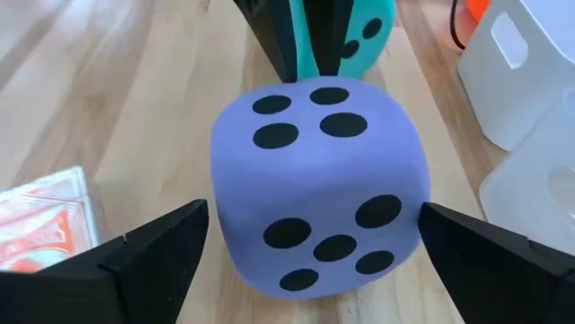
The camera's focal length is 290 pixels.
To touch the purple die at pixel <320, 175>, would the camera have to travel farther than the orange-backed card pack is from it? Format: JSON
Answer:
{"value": "no"}
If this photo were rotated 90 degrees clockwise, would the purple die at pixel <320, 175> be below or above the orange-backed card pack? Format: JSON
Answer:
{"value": "below"}
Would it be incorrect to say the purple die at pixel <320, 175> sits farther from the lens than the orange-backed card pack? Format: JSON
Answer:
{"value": "yes"}
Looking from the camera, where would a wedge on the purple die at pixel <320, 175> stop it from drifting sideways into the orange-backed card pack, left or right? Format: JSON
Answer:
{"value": "left"}
